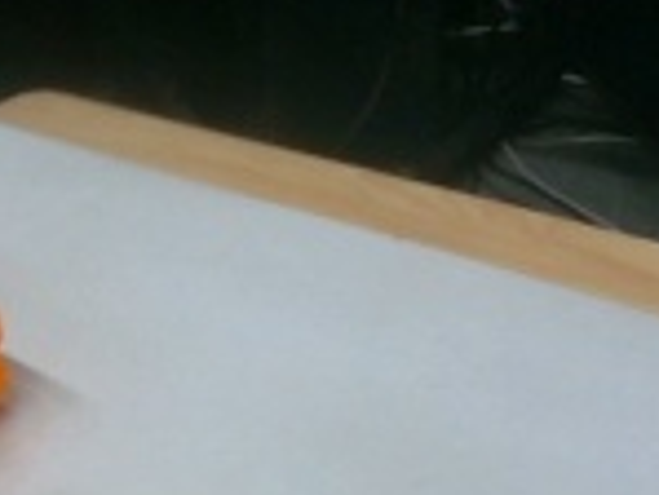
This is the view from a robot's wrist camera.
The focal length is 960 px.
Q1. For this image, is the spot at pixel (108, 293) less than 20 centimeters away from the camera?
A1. No.

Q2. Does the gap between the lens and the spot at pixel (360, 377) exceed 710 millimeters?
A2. No.

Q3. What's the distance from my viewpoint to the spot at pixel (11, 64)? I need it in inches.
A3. Approximately 62.4 inches.

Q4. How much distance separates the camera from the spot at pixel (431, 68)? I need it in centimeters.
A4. Approximately 172.2 centimeters.

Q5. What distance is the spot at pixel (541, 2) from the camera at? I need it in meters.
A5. Approximately 2.100 meters.

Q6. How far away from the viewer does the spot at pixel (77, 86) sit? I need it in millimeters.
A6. Approximately 1745 millimeters.

